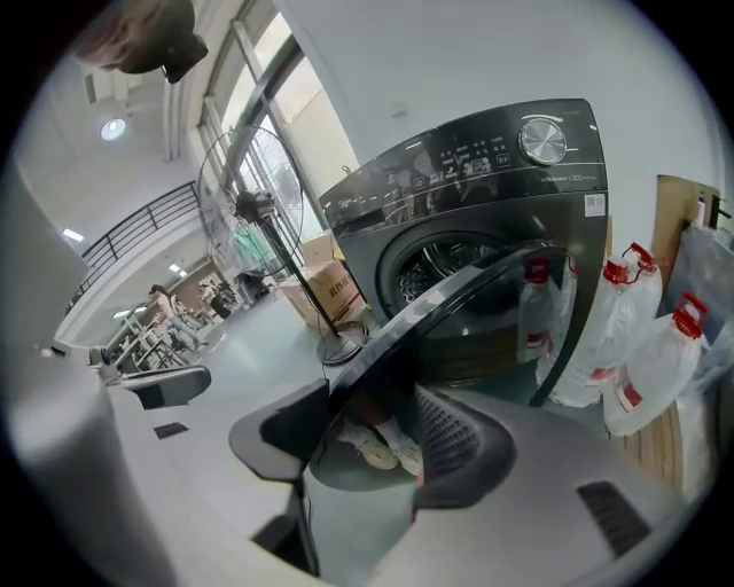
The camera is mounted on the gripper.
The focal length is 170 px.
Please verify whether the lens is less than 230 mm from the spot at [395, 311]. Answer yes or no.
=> no
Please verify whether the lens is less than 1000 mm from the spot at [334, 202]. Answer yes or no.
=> yes
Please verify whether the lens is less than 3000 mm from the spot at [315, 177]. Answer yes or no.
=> yes
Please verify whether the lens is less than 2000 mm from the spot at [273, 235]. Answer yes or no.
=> yes
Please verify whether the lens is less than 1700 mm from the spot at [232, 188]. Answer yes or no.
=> no
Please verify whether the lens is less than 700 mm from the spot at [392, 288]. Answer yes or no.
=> yes
